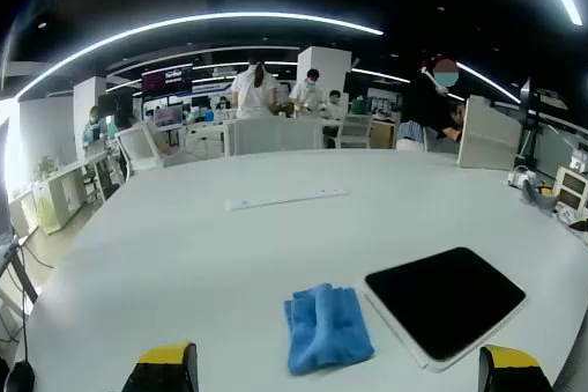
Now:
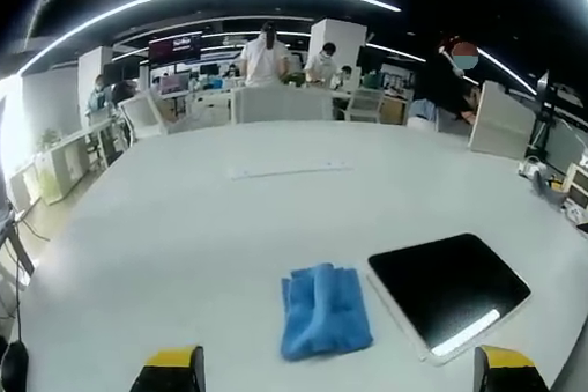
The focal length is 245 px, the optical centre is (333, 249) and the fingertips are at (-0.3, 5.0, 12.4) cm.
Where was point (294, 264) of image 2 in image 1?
[294, 286]
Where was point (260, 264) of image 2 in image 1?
[262, 288]
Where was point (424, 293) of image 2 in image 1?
[422, 305]
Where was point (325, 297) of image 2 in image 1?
[326, 314]
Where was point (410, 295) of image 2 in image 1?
[408, 308]
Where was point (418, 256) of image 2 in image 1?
[414, 271]
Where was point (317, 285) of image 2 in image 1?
[318, 304]
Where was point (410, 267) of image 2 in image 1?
[407, 283]
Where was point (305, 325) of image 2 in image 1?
[309, 341]
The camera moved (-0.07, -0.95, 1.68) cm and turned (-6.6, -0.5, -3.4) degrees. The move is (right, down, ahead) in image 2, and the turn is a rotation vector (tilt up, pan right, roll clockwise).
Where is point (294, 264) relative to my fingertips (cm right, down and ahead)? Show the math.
Match in image 1: (294, 286)
Lens distortion: small
With the camera's turn undone = (294, 286) rotated by (6.6, 0.5, 3.4) degrees = (295, 255)
Parallax in y = 255 − 264 = -9 px, too small to triangulate
Depth ≈ 32.2 cm
Right of the camera ≈ -5.3 cm
Down from the camera ≈ 1.9 cm
From the fingertips = (right, down, depth) − fingertips = (-5.3, 1.9, 32.2) − (-0.3, 5.0, 12.4) = (-5.0, -3.1, 19.8) cm
If I closed now, would that point be between the fingertips? no
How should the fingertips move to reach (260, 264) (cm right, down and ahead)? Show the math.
Match in image 1: (262, 288)
Lens distortion: small
With the camera's turn undone = (262, 288) rotated by (6.6, 0.5, 3.4) degrees = (264, 255)
Parallax in y = 255 − 264 = -9 px, too small to triangulate
Depth ≈ 31.7 cm
Right of the camera ≈ -9.8 cm
Down from the camera ≈ 2.0 cm
From the fingertips = (right, down, depth) − fingertips = (-9.8, 2.0, 31.7) − (-0.3, 5.0, 12.4) = (-9.5, -3.0, 19.3) cm
If I closed now, would that point be between the fingertips? no
